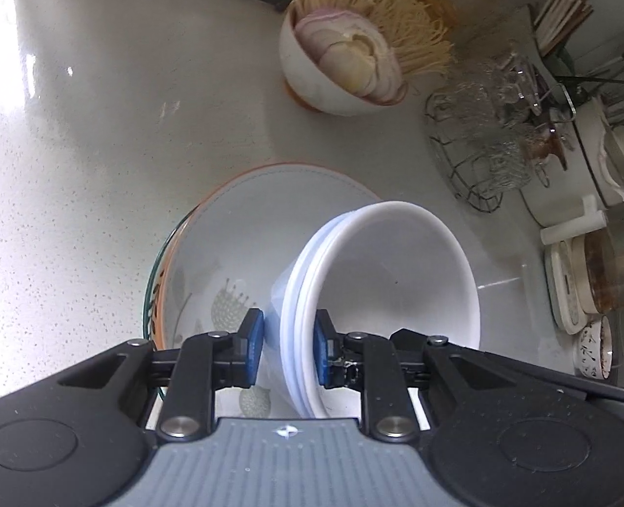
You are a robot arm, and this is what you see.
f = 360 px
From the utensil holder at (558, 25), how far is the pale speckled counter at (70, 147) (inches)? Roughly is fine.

22 inches.

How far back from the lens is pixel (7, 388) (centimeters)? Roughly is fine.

13 centimeters.

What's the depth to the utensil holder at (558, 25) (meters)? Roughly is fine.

0.33 meters.

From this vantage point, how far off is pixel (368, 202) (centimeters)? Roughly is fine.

23 centimeters.

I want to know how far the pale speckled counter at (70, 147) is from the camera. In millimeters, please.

180 millimeters.

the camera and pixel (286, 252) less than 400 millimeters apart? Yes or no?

Yes.

